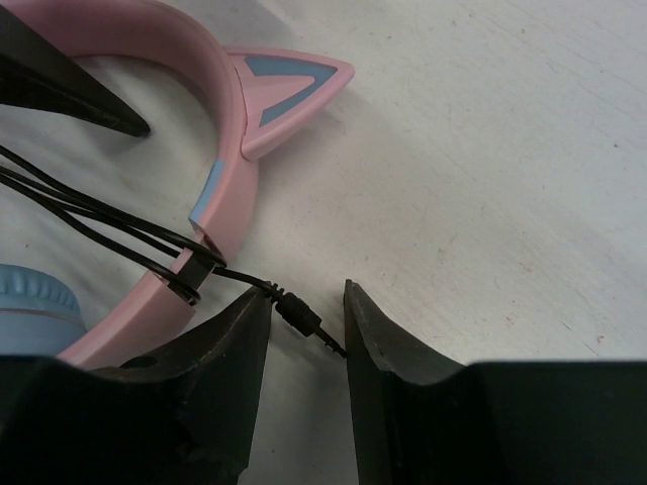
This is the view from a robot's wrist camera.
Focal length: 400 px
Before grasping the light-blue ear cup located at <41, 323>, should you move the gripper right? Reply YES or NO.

NO

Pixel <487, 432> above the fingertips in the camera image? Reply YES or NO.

NO

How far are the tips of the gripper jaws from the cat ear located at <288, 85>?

3.0 in

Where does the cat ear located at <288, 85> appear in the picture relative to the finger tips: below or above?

above

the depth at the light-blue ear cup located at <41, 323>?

4.1 in

